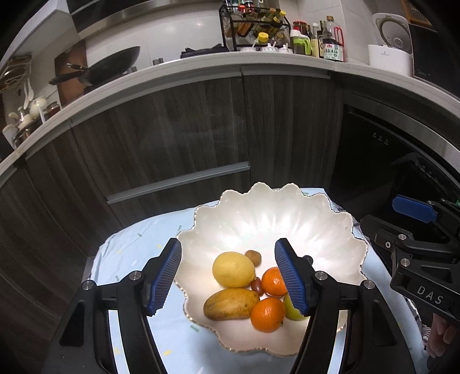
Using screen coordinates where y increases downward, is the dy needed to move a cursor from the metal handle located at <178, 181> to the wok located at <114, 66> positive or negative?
Negative
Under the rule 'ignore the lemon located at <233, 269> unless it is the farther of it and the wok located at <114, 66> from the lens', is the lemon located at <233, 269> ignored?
Yes
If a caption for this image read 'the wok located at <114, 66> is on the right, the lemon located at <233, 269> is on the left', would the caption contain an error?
Yes
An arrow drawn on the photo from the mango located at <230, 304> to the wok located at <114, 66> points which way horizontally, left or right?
Left
